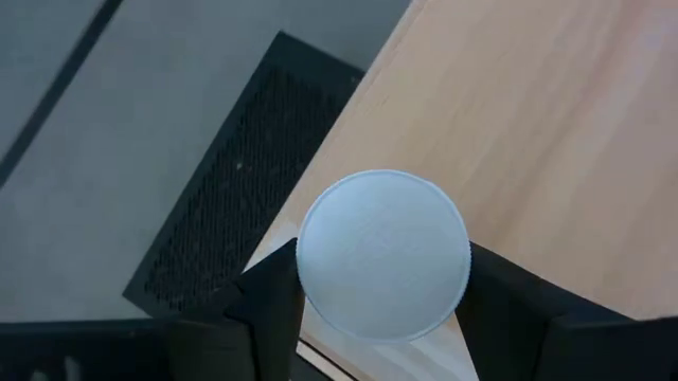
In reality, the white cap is 4.3 cm wide.
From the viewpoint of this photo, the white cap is 8.6 cm away.
